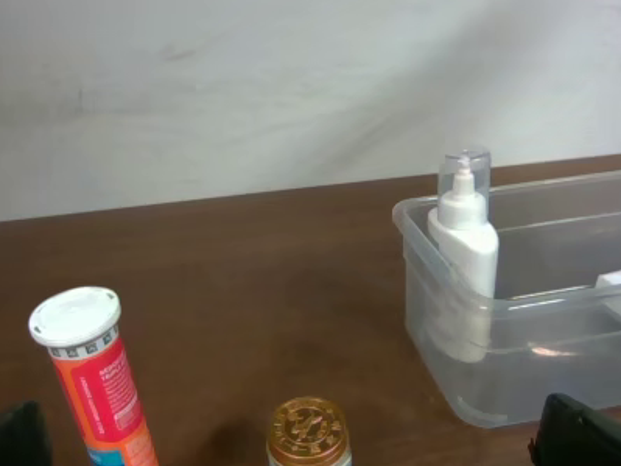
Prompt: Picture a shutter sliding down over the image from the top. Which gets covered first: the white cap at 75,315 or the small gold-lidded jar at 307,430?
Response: the white cap

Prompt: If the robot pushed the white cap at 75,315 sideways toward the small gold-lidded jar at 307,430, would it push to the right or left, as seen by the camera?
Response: right

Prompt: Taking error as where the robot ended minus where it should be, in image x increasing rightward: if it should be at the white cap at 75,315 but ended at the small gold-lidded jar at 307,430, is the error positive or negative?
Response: positive

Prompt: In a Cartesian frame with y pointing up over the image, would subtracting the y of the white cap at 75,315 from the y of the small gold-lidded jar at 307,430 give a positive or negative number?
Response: negative

